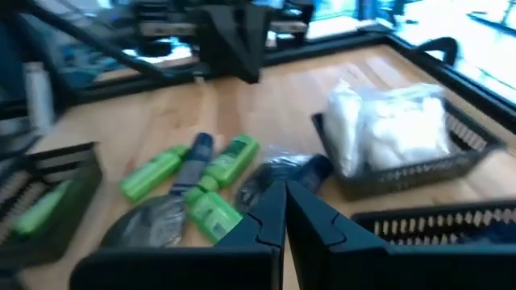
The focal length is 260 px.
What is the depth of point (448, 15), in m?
2.82
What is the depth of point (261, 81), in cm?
53.4
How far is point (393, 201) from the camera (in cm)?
26.9
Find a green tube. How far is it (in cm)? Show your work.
Position in the image: (156, 170)
Endpoints: (124, 194), (185, 146)
Size in the image = sqrt((185 - 124)**2 + (194 - 146)**2) = 78 px
Physical size ~ 9.8 cm
Distance = focal length * physical size / size in the image = 260 * 9.8 / 78 = 32.7 cm
